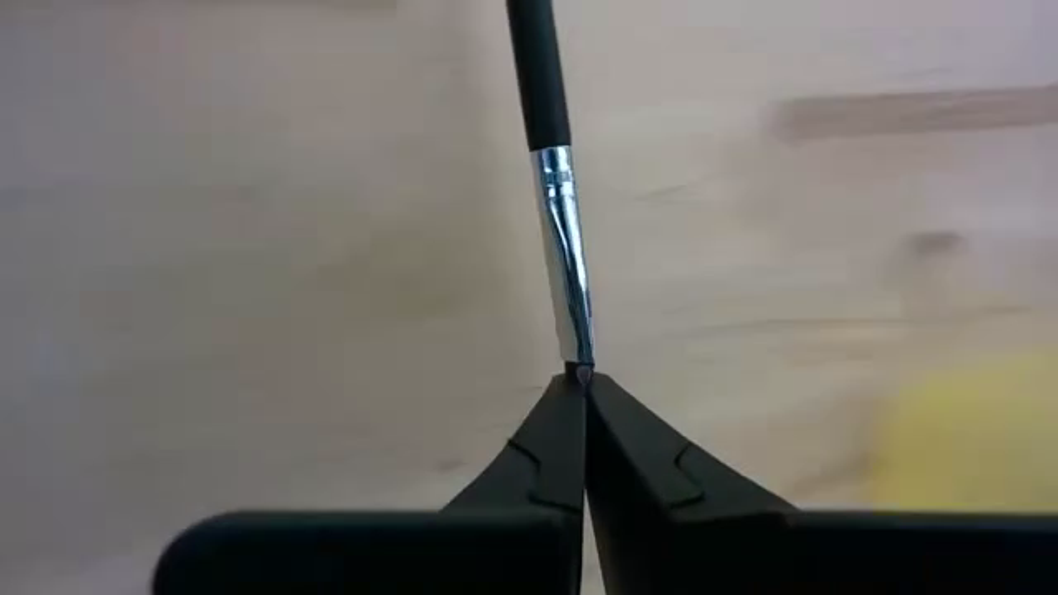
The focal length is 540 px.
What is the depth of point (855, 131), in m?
0.154
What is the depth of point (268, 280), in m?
0.108
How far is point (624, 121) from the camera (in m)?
0.130
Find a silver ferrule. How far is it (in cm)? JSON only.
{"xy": [552, 159], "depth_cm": 9.5}
